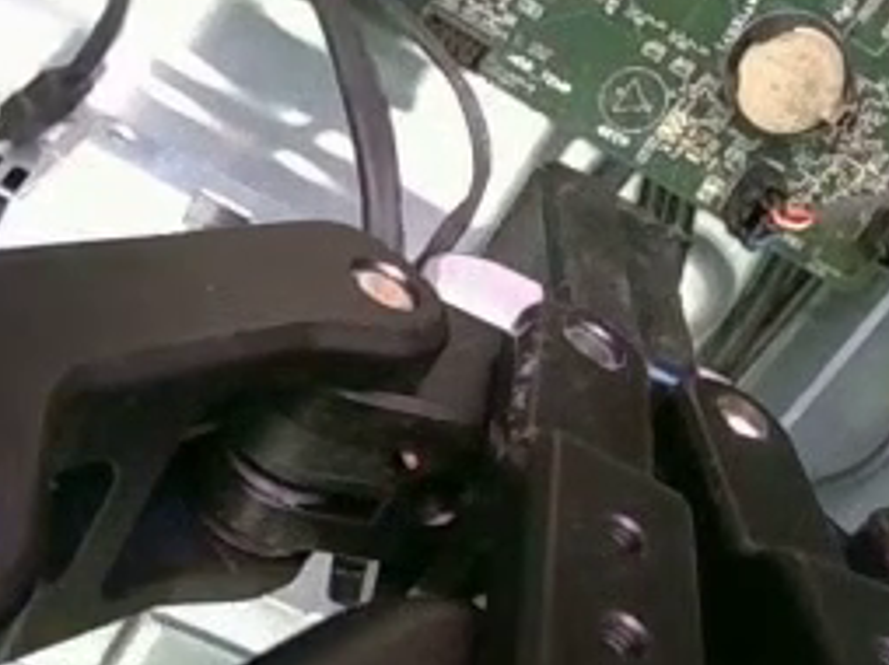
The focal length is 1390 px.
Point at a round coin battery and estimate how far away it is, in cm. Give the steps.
Position in the image: (785, 78)
Opposite edges: (773, 16), (801, 139)
Apparent span = sqrt((801 - 773)**2 + (139 - 16)**2) = 126 px
True span ~ 2.3 cm
Distance from the camera = focal length * true span / apparent span = 1390 * 2.3 / 126 = 25.4 cm
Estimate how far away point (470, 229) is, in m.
0.287
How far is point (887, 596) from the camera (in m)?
0.103
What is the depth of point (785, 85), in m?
0.251
